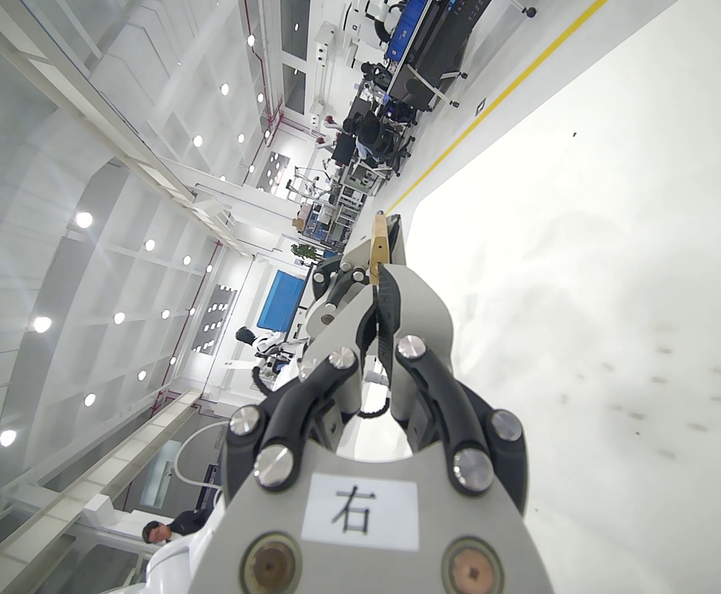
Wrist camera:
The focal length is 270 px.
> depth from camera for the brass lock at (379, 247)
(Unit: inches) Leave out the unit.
6.7
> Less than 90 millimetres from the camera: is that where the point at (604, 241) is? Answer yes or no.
No
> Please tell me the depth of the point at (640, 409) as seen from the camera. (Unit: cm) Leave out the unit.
14.5
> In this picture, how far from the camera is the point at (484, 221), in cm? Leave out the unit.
36.5
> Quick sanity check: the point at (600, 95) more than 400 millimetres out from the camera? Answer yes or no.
No
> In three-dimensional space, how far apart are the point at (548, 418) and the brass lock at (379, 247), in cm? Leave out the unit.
18.4
